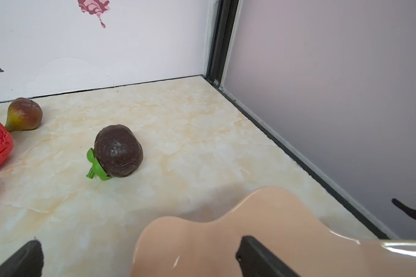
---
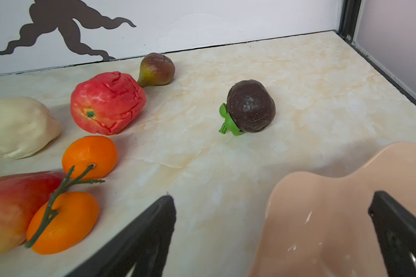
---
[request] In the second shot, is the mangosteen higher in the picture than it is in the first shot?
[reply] Yes.
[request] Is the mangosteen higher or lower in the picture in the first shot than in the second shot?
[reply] Lower.
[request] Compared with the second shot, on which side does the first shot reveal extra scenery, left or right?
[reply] Right.
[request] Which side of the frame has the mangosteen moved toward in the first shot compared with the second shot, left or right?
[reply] Left.
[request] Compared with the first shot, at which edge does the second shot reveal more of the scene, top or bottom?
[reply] Bottom.
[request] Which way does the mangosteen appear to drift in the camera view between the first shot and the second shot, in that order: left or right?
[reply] Right.
